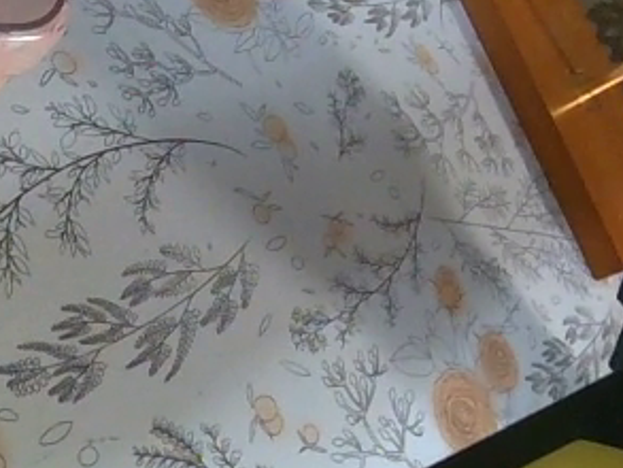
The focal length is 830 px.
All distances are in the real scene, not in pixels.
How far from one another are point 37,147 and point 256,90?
11.1 cm

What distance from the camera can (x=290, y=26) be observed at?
0.368 meters

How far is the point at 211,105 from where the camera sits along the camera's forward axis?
313mm

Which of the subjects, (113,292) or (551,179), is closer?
(113,292)

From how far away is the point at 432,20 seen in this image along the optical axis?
46.4 cm

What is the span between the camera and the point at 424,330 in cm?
34.9

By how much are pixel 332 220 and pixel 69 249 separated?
12.4cm

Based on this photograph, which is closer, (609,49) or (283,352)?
(283,352)

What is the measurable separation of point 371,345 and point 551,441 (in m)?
0.216

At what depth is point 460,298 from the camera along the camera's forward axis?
1.236 ft

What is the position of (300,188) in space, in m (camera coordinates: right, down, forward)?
(-0.005, -0.018, 0.331)

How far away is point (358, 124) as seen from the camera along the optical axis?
37.5cm

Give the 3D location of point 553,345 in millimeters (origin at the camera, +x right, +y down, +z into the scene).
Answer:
(115, 54, 416)

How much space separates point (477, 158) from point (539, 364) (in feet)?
0.354

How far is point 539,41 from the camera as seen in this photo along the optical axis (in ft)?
1.651

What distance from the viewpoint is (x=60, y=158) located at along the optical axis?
0.253 m

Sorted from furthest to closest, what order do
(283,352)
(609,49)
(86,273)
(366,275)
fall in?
(609,49), (366,275), (283,352), (86,273)

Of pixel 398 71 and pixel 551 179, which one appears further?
pixel 551 179

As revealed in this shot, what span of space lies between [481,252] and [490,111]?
0.325 ft

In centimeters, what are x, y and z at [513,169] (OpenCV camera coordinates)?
(10.6, -3.5, 46.0)

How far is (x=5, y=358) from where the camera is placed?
0.215 meters

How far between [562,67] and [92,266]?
14.12 inches

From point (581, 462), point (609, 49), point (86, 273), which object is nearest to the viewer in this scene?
point (581, 462)
